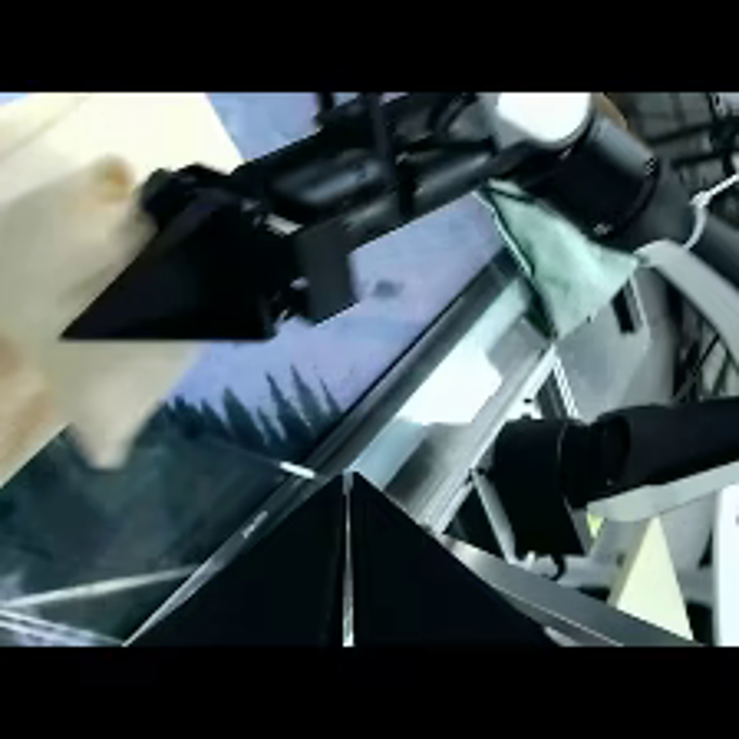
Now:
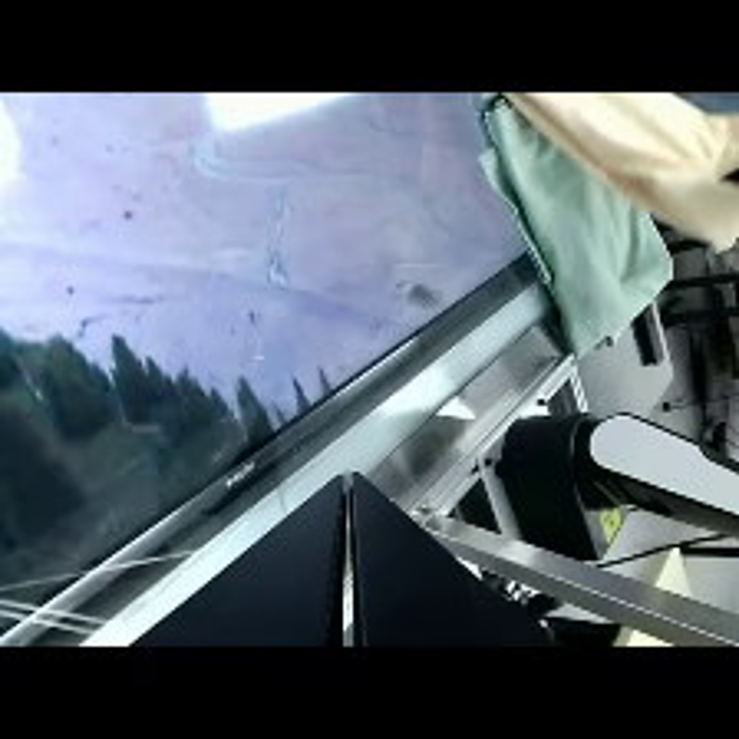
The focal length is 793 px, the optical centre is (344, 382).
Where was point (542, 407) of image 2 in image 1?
[529, 406]
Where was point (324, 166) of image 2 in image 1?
hidden
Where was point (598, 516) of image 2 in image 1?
[585, 514]
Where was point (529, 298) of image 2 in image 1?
[513, 293]
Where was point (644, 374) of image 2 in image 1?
[624, 346]
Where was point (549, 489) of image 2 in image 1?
[539, 491]
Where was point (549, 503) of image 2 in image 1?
[540, 503]
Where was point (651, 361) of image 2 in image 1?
[629, 329]
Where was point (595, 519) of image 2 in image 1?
[583, 515]
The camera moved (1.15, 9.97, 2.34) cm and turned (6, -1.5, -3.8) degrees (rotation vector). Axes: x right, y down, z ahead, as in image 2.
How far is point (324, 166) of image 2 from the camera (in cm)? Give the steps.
Same point in image 1: hidden, so can't triangulate
Depth by eye ≈ 63.0 cm
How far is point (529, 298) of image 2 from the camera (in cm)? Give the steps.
Same point in image 1: (513, 293)
Lens distortion: small
Without the rotation = (513, 293) rotated by (-6, 1.5, 3.8) degrees = (537, 388)
Parallax in y = 388 - 298 = 90 px
Pixels from centre = 388 - 382 = 6 px
Depth = (focal length * move down - pixels from centre * move ahead) / parallax = (793 * 9.97 - 6 * 2.34) / 90 = (7906.21 - 14.04) / 90 = 7892.17 / 90 = 87.7 cm
